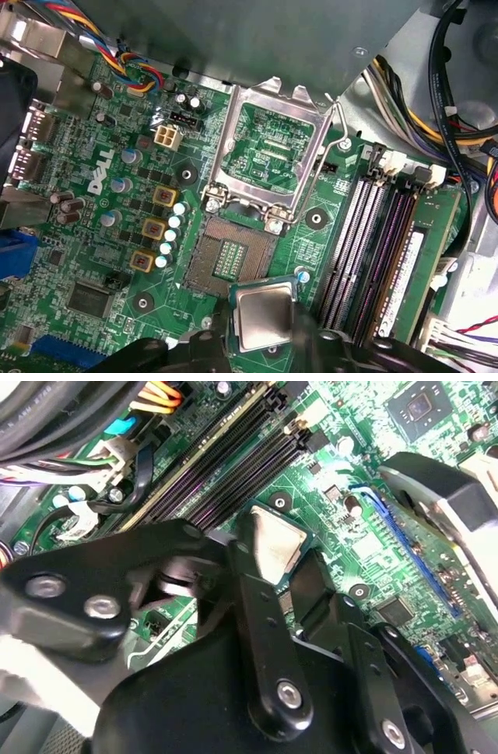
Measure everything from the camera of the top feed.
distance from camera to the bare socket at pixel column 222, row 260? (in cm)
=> about 16.9 centimeters
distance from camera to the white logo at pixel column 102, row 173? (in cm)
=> about 17.2 centimeters
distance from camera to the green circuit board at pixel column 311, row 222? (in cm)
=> about 17.0 centimeters
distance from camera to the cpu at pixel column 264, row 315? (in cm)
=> about 15.8 centimeters
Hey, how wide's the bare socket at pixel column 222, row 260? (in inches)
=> about 1.6 inches
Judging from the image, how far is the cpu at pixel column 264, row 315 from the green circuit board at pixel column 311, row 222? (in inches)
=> about 2.2 inches
